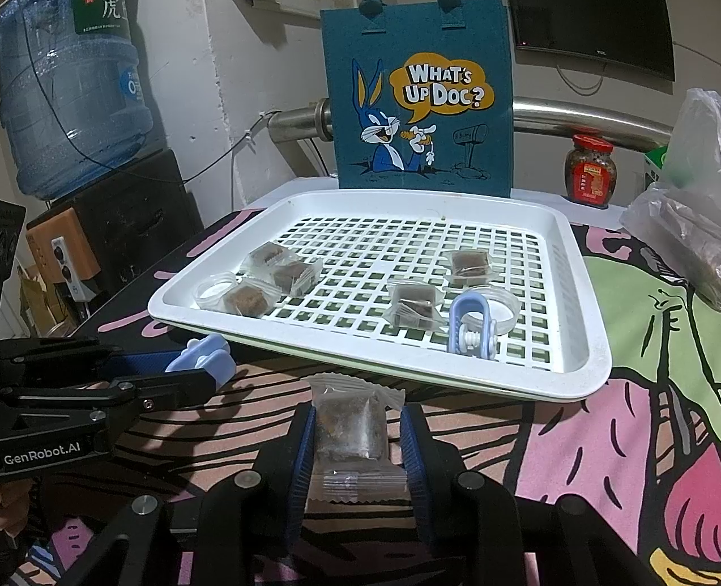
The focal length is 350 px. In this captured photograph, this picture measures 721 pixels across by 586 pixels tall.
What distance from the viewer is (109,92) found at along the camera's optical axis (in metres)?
0.342

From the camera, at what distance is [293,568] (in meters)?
0.110

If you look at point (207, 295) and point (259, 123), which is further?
point (259, 123)

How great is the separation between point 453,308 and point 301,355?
0.283ft

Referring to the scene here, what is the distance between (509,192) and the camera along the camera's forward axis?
1.408 feet

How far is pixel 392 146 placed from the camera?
47.1cm

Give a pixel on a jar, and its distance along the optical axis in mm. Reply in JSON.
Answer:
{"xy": [591, 172], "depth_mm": 395}

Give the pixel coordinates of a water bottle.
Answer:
(69, 85)

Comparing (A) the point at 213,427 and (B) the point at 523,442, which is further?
(A) the point at 213,427

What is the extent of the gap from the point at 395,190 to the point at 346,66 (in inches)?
8.75

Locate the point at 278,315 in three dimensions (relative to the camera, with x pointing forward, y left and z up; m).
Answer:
(0.245, 0.059, -0.016)

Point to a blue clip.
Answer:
(473, 326)

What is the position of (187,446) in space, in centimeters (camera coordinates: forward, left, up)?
(16.8, 10.0, -8.6)

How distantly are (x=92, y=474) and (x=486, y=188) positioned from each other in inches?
20.32

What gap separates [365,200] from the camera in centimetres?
38.9

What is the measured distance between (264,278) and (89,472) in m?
0.193

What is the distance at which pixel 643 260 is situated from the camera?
0.277 m

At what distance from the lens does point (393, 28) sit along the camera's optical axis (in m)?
0.378

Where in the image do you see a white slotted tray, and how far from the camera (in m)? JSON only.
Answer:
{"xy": [588, 340], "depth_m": 0.155}

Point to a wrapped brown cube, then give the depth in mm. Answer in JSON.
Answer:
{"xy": [350, 427], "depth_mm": 114}

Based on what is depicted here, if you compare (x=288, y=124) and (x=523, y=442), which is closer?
(x=523, y=442)

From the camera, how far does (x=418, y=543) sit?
115 millimetres
